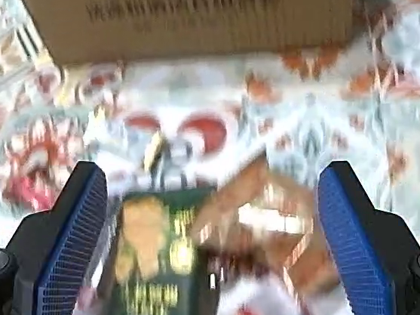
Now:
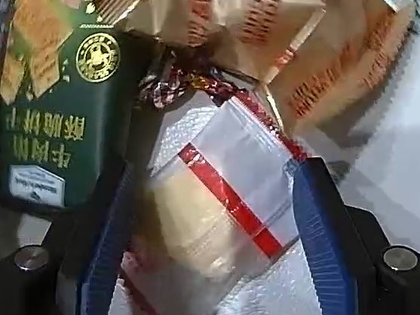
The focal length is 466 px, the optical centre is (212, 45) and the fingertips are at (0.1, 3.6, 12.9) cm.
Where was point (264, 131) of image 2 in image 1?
[284, 294]
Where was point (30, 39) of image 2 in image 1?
[136, 243]
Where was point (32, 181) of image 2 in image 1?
out of view
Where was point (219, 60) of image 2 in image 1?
[256, 259]
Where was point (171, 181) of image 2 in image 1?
out of view
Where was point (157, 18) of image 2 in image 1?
[221, 239]
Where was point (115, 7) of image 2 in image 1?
[194, 230]
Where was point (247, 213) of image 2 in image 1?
out of view
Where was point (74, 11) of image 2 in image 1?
[166, 229]
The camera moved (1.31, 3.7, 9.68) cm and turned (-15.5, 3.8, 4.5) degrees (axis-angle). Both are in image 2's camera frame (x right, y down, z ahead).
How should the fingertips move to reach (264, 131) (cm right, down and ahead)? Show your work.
Same point in image 1: (284, 294)
Lens distortion: too large to triangulate
Depth by eye ≈ 13.0 cm
Right of the camera = (x - centre x) · depth / focal length = (264 - 212) · 13.0 / 466 = 1.5 cm
Down from the camera = (y - centre y) · depth / focal length = (131 - 45) · 13.0 / 466 = 2.4 cm
From the fingertips = (right, down, depth) - fingertips = (1.5, 2.4, 13.0) - (0.1, 3.6, 12.9) = (1.4, -1.2, 0.1) cm
Would the fingertips close on that exact spot? maybe
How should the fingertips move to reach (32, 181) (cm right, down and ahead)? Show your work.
Same point in image 1: out of view, so can't triangulate
Depth by eye ≈ 12.5 cm
Right of the camera ≈ -5.3 cm
Down from the camera ≈ 4.0 cm
From the fingertips = (right, down, depth) - fingertips = (-5.3, 4.0, 12.5) - (0.1, 3.6, 12.9) = (-5.4, 0.4, -0.4) cm
Would the fingertips close on that exact spot? no
